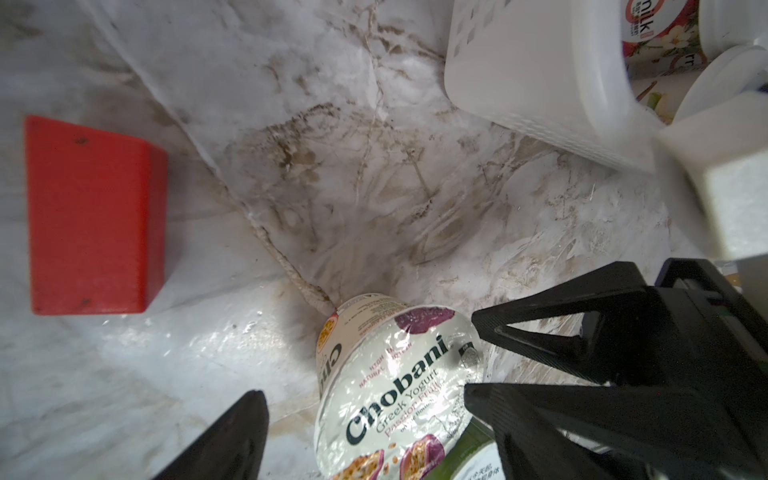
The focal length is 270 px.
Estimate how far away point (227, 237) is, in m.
0.128
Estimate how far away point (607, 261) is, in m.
0.311
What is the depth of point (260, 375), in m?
0.148
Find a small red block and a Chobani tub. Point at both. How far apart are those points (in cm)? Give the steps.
Small red block: pixel (94, 172), depth ~ 8.3 cm
Chobani tub: pixel (398, 355), depth ~ 12.0 cm
Gap in the image plane ~ 11.7 cm
Depth gap = 12.0 - 8.3 = 3.7 cm
Distance = sqrt(gap in the image plane**2 + depth gap**2) = sqrt(11.7**2 + 3.7**2) = 12.3 cm
